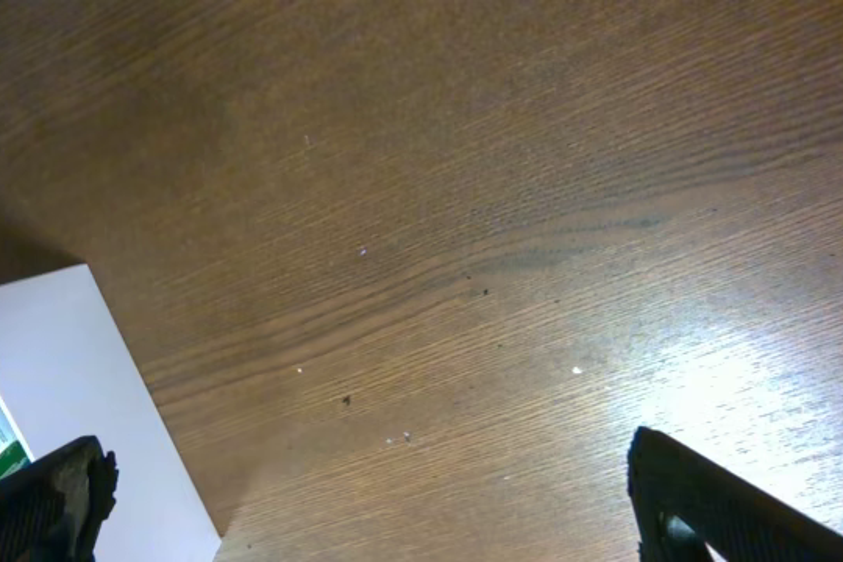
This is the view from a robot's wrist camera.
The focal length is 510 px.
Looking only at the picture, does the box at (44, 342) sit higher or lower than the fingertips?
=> higher
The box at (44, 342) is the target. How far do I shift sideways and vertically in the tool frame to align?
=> 14.2 cm to the left, 5.2 cm down
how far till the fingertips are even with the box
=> 12.7 cm
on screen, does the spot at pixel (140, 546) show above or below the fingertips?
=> below
